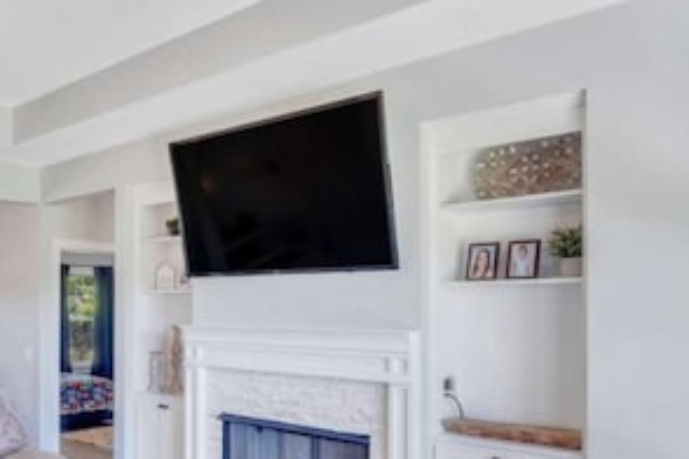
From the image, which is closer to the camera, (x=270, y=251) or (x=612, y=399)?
(x=612, y=399)

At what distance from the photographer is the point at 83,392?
756 centimetres

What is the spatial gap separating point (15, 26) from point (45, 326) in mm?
2784

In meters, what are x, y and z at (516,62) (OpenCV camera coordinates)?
(0.68, -0.69, 3.24)

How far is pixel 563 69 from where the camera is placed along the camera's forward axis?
314cm

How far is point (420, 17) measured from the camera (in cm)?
298

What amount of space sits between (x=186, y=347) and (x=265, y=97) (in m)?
1.58

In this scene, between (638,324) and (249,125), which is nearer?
(638,324)

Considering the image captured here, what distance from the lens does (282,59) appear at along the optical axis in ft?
10.8

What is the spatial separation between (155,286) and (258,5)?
7.43 feet

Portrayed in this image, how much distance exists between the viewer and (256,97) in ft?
12.6

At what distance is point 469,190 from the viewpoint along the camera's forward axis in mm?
3668

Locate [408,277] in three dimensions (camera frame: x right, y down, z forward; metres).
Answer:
(0.28, 0.24, 3.47)

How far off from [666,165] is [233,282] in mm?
2236

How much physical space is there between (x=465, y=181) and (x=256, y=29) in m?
1.27

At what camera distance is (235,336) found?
3.97 m

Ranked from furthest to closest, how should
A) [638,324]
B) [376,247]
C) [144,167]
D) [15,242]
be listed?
1. [15,242]
2. [144,167]
3. [376,247]
4. [638,324]

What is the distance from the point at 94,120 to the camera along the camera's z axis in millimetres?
4092

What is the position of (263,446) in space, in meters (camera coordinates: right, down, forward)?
(-0.48, 1.29, 4.03)

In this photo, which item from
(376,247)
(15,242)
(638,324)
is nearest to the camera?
(638,324)

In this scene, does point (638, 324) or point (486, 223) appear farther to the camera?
point (486, 223)

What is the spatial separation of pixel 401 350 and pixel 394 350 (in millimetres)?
35

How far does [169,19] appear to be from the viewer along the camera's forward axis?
11.0ft
